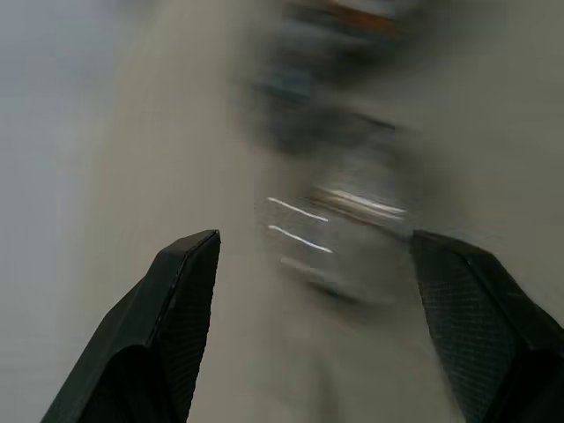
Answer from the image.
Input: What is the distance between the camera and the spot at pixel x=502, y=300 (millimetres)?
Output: Approximately 65 mm.
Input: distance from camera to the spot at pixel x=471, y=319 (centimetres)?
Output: 7.1 cm from the camera.
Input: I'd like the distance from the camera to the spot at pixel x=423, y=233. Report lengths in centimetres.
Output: About 9.9 cm from the camera.
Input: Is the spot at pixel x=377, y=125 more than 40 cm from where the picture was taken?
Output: No
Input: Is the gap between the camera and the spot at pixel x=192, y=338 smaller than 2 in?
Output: No
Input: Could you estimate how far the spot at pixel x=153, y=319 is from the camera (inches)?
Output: Approximately 2.4 in.
